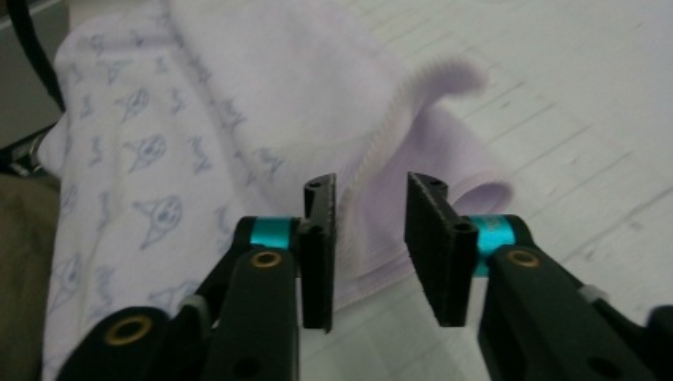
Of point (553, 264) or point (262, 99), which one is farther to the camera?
point (262, 99)

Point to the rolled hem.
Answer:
[445,159]

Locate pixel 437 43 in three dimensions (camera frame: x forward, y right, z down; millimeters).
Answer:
(204, 60, -87)

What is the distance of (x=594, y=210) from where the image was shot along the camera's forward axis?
13.4cm

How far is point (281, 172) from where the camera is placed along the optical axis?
167 millimetres

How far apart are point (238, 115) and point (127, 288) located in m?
0.10

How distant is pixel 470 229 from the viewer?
75 millimetres

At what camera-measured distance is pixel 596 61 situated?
0.565 ft

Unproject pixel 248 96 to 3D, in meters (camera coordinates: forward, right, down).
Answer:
(0.206, -0.052, -0.056)

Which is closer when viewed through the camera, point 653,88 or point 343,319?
point 343,319

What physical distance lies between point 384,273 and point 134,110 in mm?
208

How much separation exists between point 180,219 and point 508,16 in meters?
0.22

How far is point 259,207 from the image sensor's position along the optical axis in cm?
16.9

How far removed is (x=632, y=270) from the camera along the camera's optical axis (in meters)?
0.12

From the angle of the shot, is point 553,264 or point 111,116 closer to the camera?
point 553,264

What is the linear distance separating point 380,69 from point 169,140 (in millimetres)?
133

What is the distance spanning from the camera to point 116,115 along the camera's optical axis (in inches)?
9.26

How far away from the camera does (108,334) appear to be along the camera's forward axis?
0.176ft
